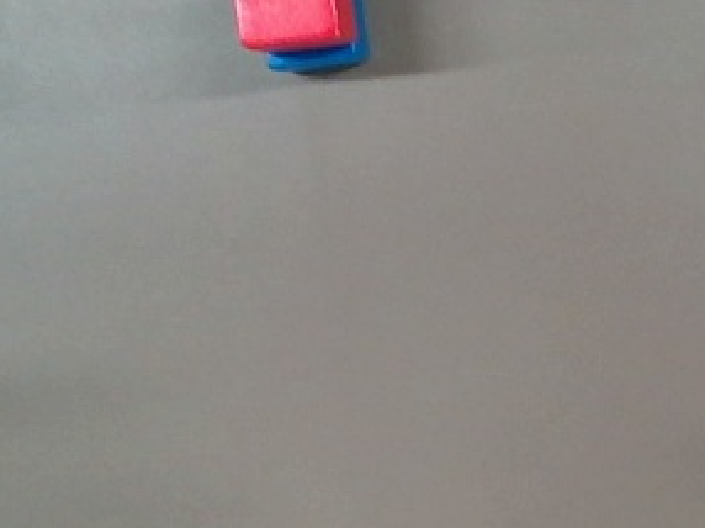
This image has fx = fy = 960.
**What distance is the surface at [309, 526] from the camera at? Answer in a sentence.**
The depth is 62.0 cm.

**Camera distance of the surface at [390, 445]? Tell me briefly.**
Roughly 59.9 cm.

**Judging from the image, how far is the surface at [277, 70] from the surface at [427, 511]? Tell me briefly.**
Around 28.5 cm, point to point.

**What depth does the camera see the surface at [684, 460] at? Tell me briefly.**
Approximately 56.4 cm.

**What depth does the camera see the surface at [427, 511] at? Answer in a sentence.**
It's roughly 60.2 cm from the lens.

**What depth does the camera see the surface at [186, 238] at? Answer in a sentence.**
I'd estimate 60.3 cm.

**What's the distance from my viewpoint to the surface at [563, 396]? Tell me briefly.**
Roughly 57.2 cm from the viewpoint.

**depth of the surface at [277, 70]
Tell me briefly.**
Maybe 54.8 cm.

